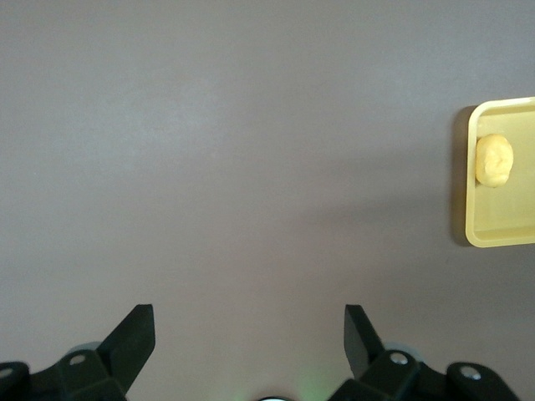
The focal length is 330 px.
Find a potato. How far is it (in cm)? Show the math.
Location: (494, 159)
Endpoints: (494, 134), (494, 187)
Size in the image = 187 - 134 = 53 px
Actual size ≈ 9.1 cm
Depth = focal length × actual size / size in the image = 330 × 9.1 / 53 = 56.7 cm
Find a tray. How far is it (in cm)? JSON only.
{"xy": [501, 234], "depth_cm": 60.9}
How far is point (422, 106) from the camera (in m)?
0.570
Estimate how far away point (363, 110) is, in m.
0.573
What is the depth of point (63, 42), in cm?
55.8
